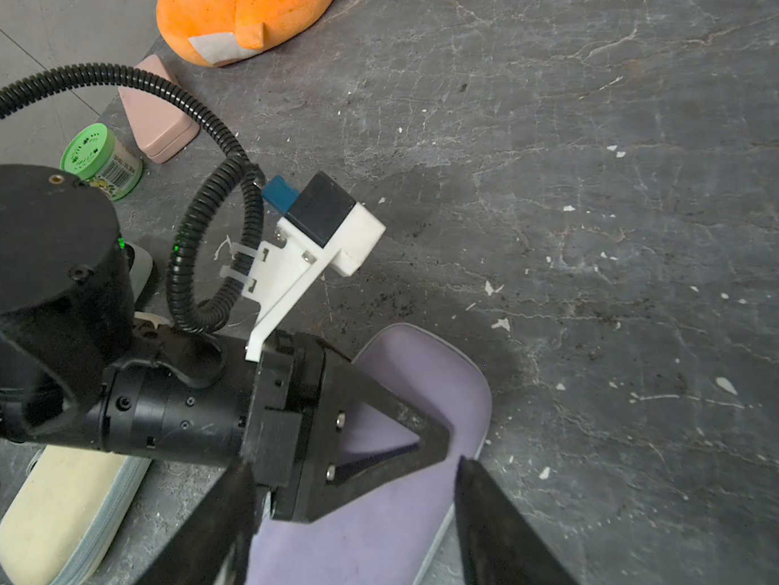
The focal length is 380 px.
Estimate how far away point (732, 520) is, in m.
0.18
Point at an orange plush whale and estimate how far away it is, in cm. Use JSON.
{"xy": [230, 13], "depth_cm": 40.5}
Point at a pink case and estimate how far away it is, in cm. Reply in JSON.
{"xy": [163, 128], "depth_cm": 42.0}
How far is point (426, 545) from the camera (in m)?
0.18
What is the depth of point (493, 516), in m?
0.07
